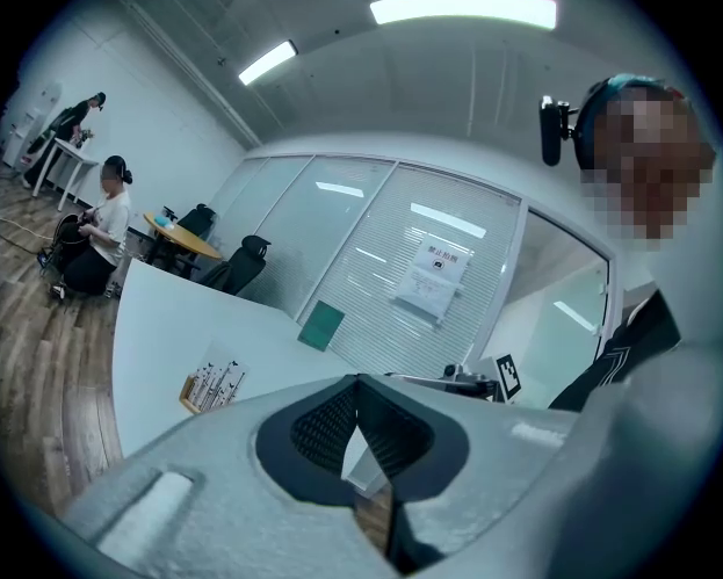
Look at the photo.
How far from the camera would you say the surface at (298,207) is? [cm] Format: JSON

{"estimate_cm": 165}

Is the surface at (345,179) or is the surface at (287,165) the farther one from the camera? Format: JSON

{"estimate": "surface at (287,165)"}

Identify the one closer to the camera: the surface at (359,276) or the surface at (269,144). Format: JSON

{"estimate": "surface at (359,276)"}

